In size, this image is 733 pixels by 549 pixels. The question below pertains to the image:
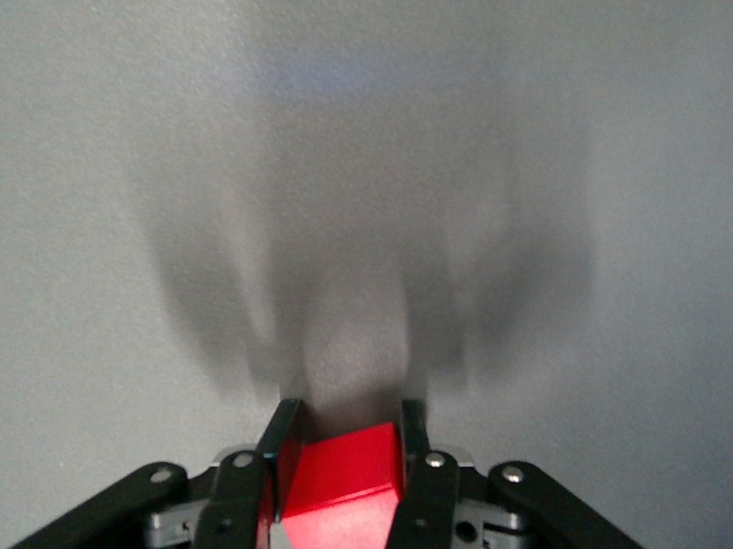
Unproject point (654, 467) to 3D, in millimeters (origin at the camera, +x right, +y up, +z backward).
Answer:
(108, -72, -166)

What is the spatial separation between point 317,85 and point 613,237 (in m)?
0.106

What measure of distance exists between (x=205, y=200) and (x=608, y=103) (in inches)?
5.03

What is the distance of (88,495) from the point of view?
156mm

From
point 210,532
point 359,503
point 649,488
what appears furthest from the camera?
point 649,488

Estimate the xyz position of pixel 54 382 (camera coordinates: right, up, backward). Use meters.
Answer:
(-0.104, -0.035, -0.145)

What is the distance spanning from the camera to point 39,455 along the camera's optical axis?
0.150 metres

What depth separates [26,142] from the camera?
0.421 ft

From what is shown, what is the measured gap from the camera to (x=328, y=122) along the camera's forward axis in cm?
13.3

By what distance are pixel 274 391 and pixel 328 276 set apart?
0.044 m

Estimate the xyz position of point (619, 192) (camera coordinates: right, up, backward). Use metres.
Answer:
(0.081, 0.027, -0.142)

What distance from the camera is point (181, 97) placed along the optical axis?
5.06 inches

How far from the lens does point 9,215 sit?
0.132 metres

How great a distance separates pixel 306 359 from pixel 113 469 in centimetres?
7.9

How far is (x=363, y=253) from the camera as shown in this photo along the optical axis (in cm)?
14.2

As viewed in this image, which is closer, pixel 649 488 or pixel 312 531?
pixel 312 531

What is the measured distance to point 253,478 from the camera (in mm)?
109

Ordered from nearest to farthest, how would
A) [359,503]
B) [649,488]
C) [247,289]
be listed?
[359,503] < [247,289] < [649,488]

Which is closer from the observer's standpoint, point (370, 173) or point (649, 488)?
point (370, 173)

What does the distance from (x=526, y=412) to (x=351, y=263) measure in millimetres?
83

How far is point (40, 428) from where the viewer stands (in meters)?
0.148

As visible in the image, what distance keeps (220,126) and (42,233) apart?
64 mm

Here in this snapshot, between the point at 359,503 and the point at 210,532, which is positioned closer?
the point at 210,532
